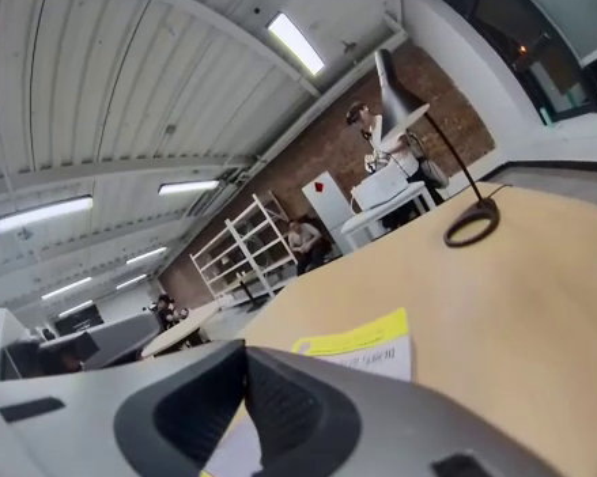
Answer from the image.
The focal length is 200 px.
[request] Estimate the camera's range to the surface at (158, 156). (Unit: m) Round it.
[reply] 2.3
[request] Depth-wise, which is further back, the book at (367, 351) or the surface at (283, 162)?
[reply] surface at (283, 162)
[request] What's the distance from my viewpoint to the surface at (348, 264)? (Unit: m) Round it.
[reply] 0.9
